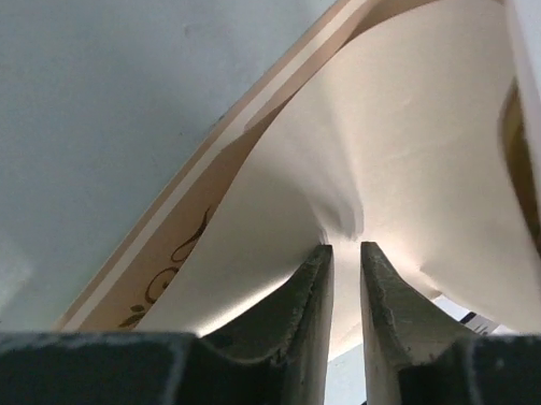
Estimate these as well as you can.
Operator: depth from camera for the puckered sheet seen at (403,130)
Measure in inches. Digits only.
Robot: 5.1
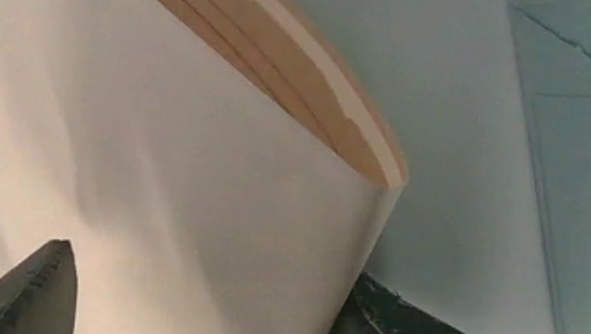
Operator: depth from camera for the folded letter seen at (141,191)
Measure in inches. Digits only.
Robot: 5.6
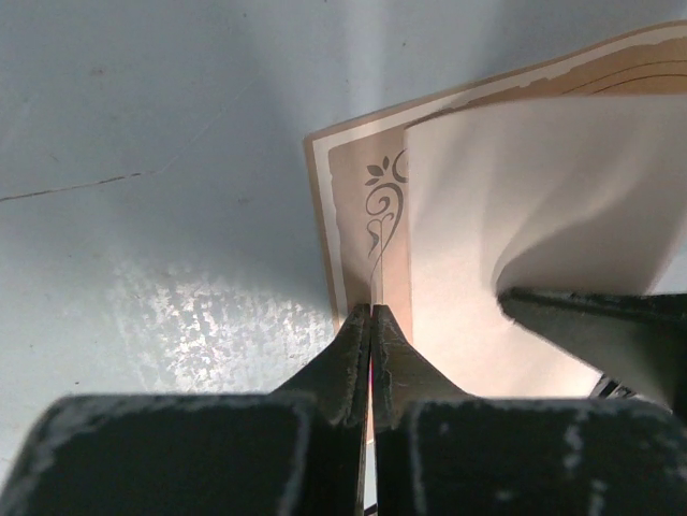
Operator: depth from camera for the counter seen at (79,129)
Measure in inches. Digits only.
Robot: 3.1
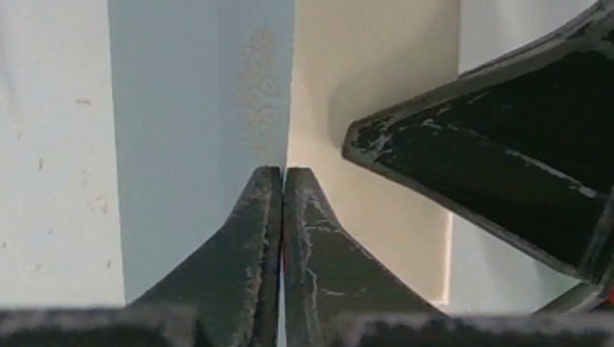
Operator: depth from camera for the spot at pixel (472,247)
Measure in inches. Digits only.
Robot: 20.4
